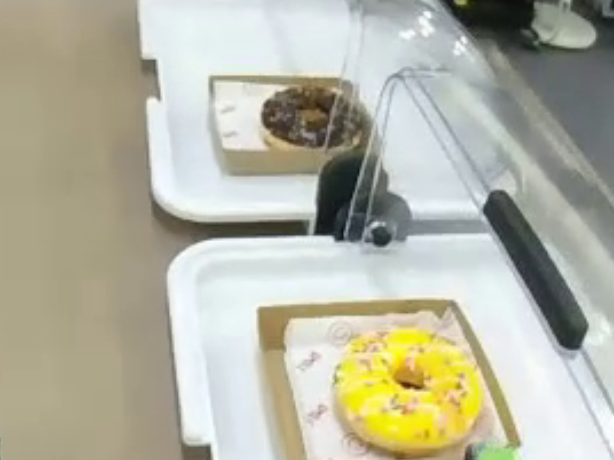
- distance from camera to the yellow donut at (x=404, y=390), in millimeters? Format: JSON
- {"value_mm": 507}
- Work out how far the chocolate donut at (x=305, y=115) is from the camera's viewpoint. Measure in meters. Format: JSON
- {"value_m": 0.759}
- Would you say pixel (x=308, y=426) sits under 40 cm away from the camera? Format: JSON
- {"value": false}
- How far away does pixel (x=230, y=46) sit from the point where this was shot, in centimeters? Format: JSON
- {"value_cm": 90.5}
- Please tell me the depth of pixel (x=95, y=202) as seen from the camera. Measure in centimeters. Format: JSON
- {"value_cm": 67.2}
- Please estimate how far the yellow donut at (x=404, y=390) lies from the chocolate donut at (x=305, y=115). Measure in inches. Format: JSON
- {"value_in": 13.0}
